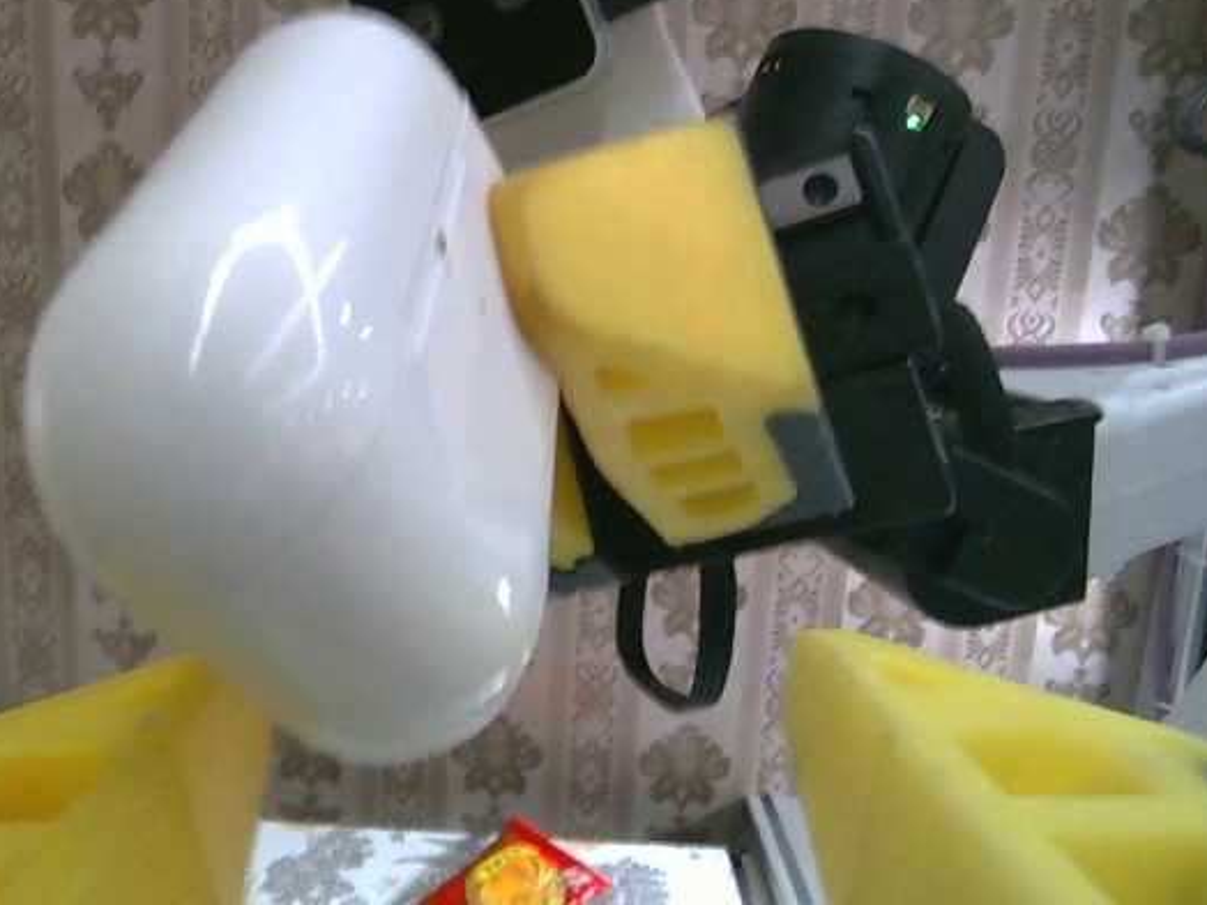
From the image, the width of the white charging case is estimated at 4.1 cm.
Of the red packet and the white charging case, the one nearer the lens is the white charging case.
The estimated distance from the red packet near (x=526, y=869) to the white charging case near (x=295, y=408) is 60.4 cm.
